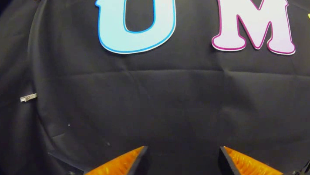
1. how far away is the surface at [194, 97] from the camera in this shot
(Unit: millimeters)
That's 455 millimeters.
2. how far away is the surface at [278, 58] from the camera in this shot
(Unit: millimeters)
That's 355 millimeters.
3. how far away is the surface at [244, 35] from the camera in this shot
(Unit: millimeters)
That's 372 millimeters.
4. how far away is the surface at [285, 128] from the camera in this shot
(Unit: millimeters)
That's 395 millimeters.
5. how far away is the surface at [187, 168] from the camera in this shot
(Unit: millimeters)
That's 538 millimeters.
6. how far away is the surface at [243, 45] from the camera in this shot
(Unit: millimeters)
That's 379 millimeters.
